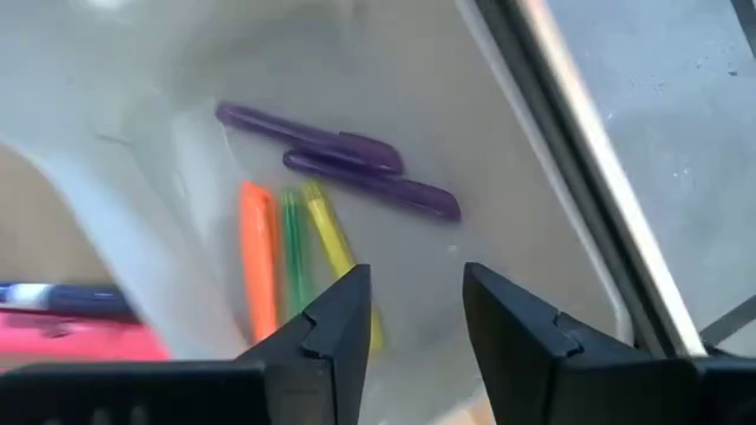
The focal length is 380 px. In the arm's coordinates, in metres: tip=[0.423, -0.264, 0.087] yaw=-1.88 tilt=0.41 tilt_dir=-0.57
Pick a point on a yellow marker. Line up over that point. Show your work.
Yellow marker: at (319, 206)
Where the gripper would land: (388, 255)
Error right in the image ≈ -0.033 m
Error up in the image ≈ 0.024 m
Image right, in the arm's axes = (cos(yaw), sin(yaw)) = (cos(-1.88), sin(-1.88)) = (-0.304, -0.953)
Image up, in the arm's axes = (-sin(yaw), cos(yaw)) = (0.953, -0.304)
Move = error right × image right + error up × image up = -0.033 × (-0.304, -0.953) + 0.024 × (0.953, -0.304) = (0.033, 0.024) m
New position = tip + move = (0.423, -0.264) + (0.033, 0.024) = (0.456, -0.240) m
Distance to move = √(0.033² + 0.024²) = 0.041 m
Lined up to begin with (within 0.02 m)? 0.041 ≥ 0.02, so no
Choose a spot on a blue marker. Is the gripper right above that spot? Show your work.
Blue marker: at (85, 301)
Where the gripper would land: (388, 255)
Error right in the image ≈ -0.135 m
Error up in the image ≈ -0.019 m
Image right, in the arm's axes = (cos(yaw), sin(yaw)) = (cos(-1.88), sin(-1.88)) = (-0.304, -0.953)
Image up, in the arm's axes = (-sin(yaw), cos(yaw)) = (0.953, -0.304)
Move = error right × image right + error up × image up = -0.135 × (-0.304, -0.953) + (-0.019) × (0.953, -0.304) = (0.023, 0.134) m
New position = tip + move = (0.423, -0.264) + (0.023, 0.134) = (0.446, -0.130) m
Distance to move = √(0.023² + 0.134²) = 0.136 m
Lined up (within 0.02 m)? 0.136 ≥ 0.02, so no
